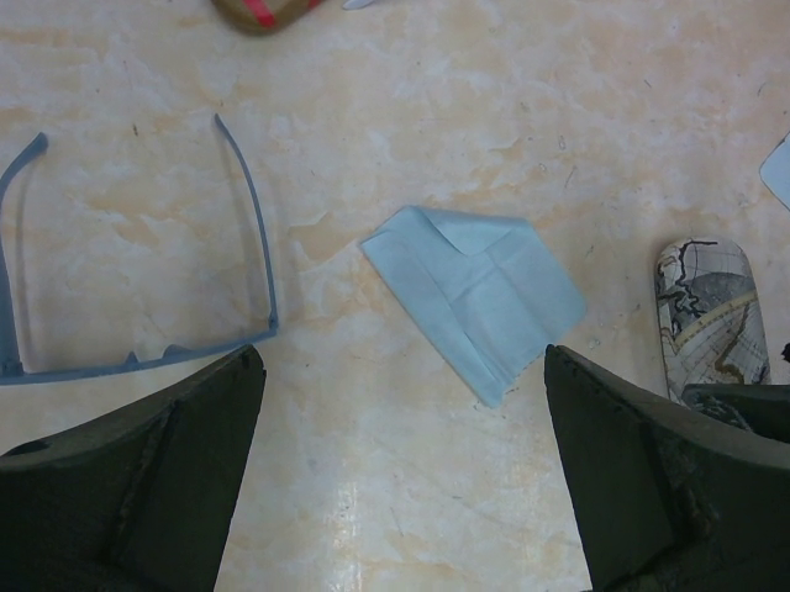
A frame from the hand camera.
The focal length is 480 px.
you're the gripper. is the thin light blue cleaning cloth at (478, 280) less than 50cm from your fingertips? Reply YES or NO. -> YES.
